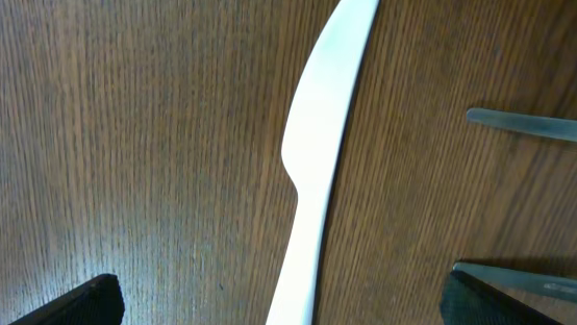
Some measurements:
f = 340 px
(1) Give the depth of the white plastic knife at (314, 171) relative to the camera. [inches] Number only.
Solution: 5.3
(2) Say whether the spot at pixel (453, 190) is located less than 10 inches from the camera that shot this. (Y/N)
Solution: Y
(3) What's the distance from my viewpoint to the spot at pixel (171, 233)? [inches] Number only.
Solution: 5.7
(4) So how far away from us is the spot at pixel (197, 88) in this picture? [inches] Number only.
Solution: 5.1
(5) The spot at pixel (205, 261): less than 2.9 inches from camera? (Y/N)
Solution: N
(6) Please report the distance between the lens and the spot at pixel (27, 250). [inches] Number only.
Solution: 5.6
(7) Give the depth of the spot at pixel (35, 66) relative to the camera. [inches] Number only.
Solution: 4.9
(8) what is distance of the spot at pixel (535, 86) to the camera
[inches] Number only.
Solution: 5.3
